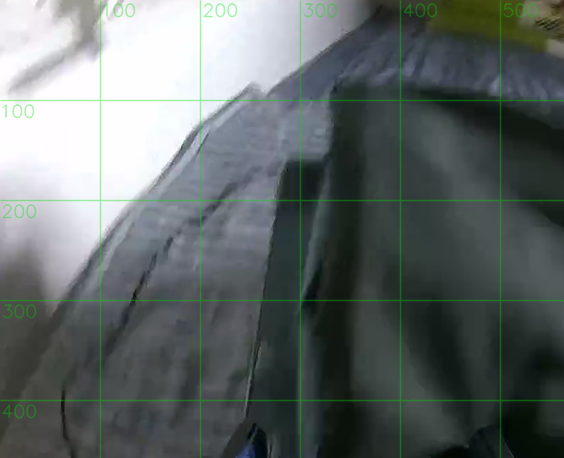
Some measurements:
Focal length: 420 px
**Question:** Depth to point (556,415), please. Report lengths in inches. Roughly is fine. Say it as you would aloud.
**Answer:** four inches

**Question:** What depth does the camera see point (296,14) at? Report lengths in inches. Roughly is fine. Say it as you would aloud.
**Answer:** thirty inches

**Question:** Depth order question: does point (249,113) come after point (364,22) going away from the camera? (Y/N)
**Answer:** N

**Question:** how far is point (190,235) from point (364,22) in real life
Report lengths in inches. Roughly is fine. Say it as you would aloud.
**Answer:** forty-five inches

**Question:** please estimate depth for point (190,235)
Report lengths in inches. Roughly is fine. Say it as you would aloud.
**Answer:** seventeen inches

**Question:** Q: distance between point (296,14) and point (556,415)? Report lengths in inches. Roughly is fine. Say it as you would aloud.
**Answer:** thirty-three inches

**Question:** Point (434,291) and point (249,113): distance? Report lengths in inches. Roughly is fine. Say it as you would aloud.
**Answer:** twenty-three inches

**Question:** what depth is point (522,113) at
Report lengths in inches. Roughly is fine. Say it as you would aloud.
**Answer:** seven inches

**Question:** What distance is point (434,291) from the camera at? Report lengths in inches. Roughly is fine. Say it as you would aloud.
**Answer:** five inches

